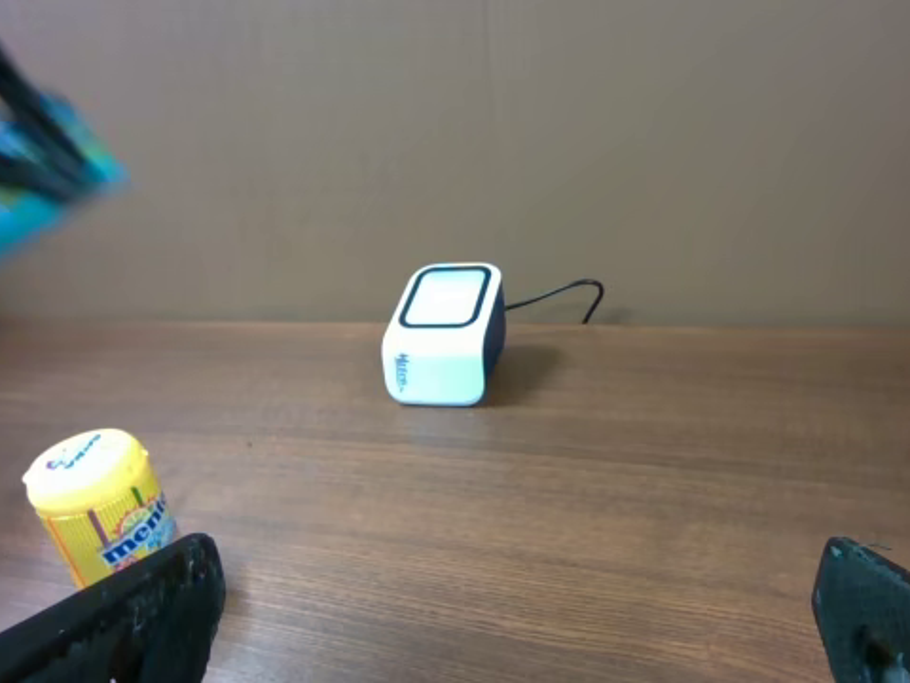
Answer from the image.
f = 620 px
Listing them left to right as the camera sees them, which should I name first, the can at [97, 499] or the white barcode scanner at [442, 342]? the can
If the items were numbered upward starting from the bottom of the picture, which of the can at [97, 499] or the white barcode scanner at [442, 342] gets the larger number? the white barcode scanner
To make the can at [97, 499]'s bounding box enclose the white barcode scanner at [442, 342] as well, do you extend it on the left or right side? right
